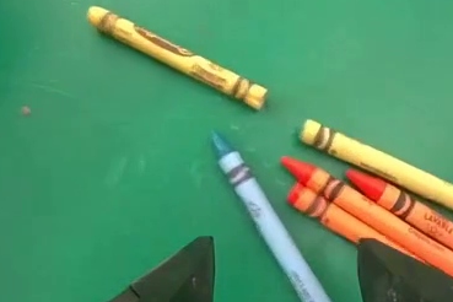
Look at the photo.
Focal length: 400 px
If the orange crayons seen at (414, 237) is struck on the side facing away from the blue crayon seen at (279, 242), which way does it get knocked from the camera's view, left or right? Left
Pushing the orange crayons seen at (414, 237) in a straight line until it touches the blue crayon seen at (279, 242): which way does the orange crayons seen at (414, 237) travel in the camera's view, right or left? Left
